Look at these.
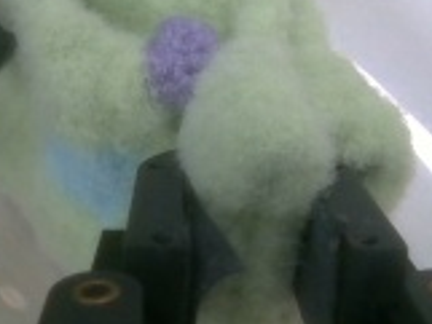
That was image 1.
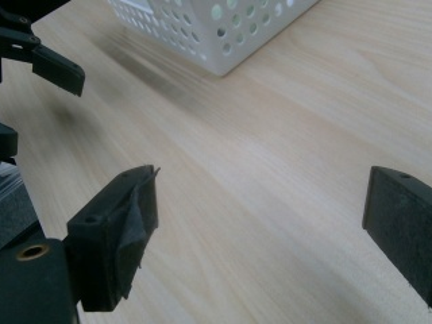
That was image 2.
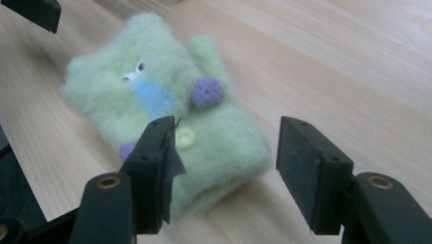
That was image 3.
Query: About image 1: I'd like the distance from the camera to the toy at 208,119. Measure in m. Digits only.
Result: 0.084
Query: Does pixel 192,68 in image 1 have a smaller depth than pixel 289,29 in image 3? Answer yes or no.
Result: yes
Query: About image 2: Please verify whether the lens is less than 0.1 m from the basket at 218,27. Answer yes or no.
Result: no
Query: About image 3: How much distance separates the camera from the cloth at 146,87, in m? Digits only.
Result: 0.135
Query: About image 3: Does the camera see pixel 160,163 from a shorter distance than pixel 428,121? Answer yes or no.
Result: yes
